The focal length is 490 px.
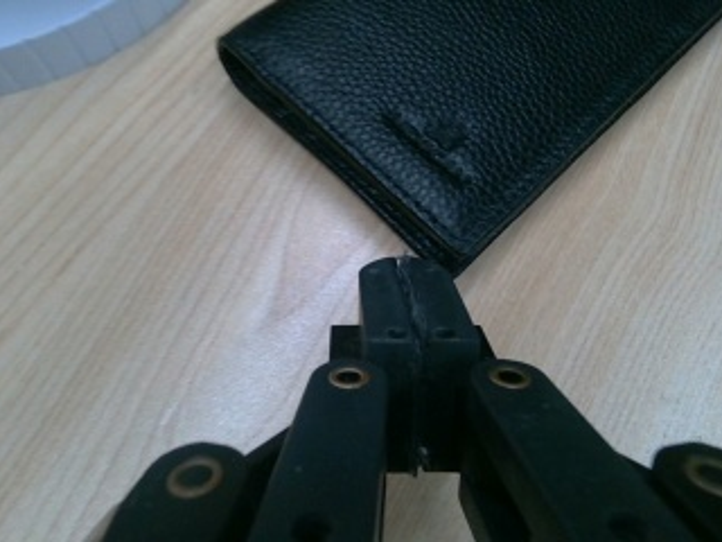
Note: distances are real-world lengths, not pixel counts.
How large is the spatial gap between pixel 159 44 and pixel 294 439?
0.142 metres

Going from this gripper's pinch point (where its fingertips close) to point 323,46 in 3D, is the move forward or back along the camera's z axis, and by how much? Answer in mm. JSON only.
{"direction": "forward", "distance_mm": 20}

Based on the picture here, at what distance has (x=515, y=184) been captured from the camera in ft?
0.401

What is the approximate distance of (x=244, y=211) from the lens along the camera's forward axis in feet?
0.432

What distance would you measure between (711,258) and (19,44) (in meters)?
0.198

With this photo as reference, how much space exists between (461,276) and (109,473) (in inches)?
3.74

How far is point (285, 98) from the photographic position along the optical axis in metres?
0.128

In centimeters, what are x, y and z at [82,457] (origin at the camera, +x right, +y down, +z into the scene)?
(-6.3, 4.2, 10.8)

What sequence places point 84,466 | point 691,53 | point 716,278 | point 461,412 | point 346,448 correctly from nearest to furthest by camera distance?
1. point 346,448
2. point 461,412
3. point 84,466
4. point 716,278
5. point 691,53

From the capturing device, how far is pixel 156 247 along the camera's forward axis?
0.127 meters

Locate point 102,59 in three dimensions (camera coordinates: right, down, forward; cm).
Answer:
(-8.0, -6.6, 14.9)

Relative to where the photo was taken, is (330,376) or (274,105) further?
(274,105)

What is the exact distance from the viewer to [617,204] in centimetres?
13.7

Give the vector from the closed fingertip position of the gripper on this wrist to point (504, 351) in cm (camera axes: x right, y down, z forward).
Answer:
(2.7, 1.3, 0.8)

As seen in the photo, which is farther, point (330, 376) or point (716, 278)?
point (716, 278)

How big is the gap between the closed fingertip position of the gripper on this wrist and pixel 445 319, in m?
0.032

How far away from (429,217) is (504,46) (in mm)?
58

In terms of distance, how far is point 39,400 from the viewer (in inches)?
4.40

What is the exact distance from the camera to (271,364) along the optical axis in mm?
117

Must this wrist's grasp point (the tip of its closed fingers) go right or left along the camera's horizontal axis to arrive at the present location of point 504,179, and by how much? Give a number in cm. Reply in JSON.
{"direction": "right", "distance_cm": 2.8}

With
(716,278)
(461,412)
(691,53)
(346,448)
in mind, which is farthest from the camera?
(691,53)

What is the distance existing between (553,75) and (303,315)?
0.094 m

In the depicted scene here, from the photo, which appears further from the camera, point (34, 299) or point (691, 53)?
point (691, 53)

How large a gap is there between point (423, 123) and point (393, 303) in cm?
5.9

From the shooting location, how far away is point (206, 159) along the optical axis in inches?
5.40

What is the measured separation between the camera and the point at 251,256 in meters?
0.127

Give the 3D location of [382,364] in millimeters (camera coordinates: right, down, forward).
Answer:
(3, 15, 79)
